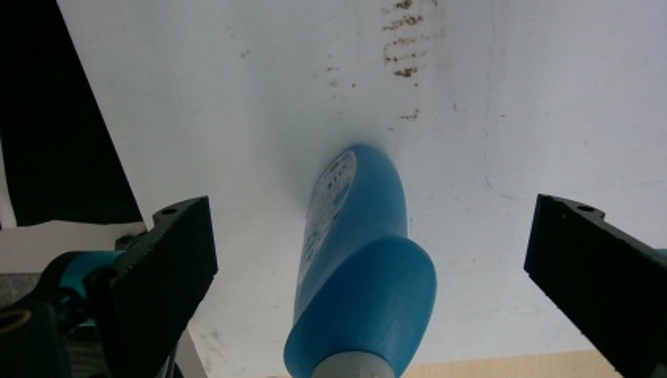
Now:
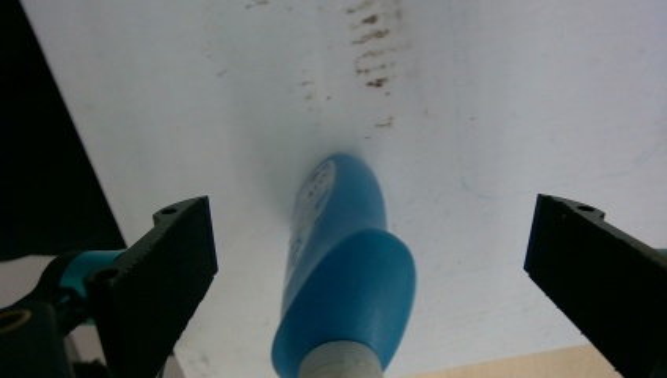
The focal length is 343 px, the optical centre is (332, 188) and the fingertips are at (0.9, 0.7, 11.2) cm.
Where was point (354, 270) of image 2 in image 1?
[374, 279]
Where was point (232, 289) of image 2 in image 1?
[244, 270]
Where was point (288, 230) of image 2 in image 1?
[304, 218]
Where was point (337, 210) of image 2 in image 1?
[358, 209]
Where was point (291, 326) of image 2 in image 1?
[306, 329]
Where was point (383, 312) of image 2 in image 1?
[400, 324]
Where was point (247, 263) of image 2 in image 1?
[261, 247]
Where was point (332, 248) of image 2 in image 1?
[351, 254]
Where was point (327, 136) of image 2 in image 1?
[350, 125]
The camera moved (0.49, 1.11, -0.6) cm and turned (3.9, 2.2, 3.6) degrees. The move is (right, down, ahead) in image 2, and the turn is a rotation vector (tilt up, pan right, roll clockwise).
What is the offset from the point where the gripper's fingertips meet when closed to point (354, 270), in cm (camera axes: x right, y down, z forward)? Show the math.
In image 1: (374, 279)
Lens distortion: small
With the camera's turn undone = (374, 279) rotated by (-3.9, -2.2, -3.6) degrees = (368, 302)
Parallax in y = 302 − 270 = 32 px
Pixels from centre = 302 − 188 = 114 px
Depth = (focal length × move down − pixels from centre × move ahead) ÷ parallax = (343 × 1.11 − 114 × (-0.6)) ÷ 32 = (380.73 − (-68.4)) ÷ 32 = 449.13 ÷ 32 = 14.0 cm
Right of the camera = (x − centre x) × depth ÷ focal length = (354 − 332) × 14.0 ÷ 343 = 0.9 cm
Down from the camera = (y − centre y) × depth ÷ focal length = (270 − 188) × 14.0 ÷ 343 = 3.3 cm
From the fingertips = (right, down, depth) − fingertips = (0.9, 3.3, 14.0) − (0.9, 0.7, 11.2) = (0.0, 2.6, 2.8) cm
Between the fingers? no
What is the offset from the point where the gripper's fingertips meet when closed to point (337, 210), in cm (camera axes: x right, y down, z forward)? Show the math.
In image 1: (358, 209)
Lens distortion: small
With the camera's turn undone = (358, 209) rotated by (-3.9, -2.2, -3.6) degrees = (347, 231)
Parallax in y = 231 − 210 = 21 px
Pixels from centre = 231 − 188 = 43 px
Depth = (focal length × move down − pixels from centre × move ahead) ÷ parallax = (343 × 1.11 − 43 × (-0.6)) ÷ 21 = (380.73 − (-25.8)) ÷ 21 = 406.53 ÷ 21 = 19.4 cm
Right of the camera = (x − centre x) × depth ÷ focal length = (337 − 332) × 19.4 ÷ 343 = 0.3 cm
Down from the camera = (y − centre y) × depth ÷ focal length = (210 − 188) × 19.4 ÷ 343 = 1.2 cm
From the fingertips = (right, down, depth) − fingertips = (0.3, 1.2, 19.4) − (0.9, 0.7, 11.2) = (-0.6, 0.5, 8.2) cm
Between the fingers? no
